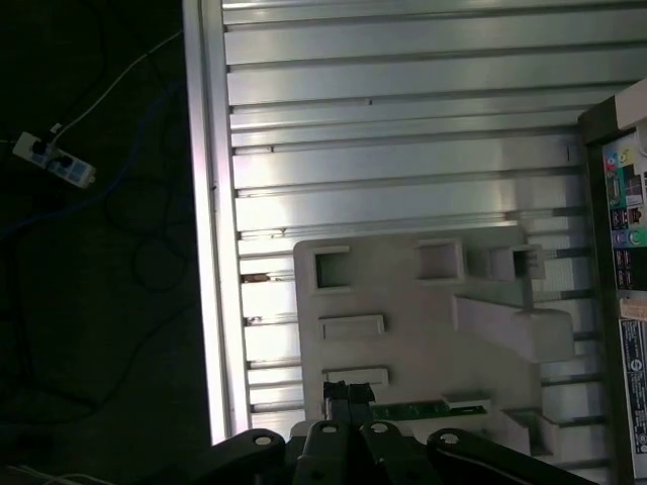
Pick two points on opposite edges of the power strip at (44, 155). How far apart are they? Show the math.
True span ≈ 23.4 cm
Edge pixels: (17, 142), (93, 180)
Apparent span = √((93 - 17)² + (180 - 142)²) = 85 px
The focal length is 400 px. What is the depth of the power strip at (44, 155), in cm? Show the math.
Distance = focal length · true span / apparent span = 400 · 23.4 / 85 = 110.1 cm
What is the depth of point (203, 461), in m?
0.097
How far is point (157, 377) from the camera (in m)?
1.176
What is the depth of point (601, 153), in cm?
36.2
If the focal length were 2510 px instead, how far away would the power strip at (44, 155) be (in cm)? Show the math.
Distance = focal length · true span / apparent span = 2510 · 23.4 / 85 = 691.0 cm
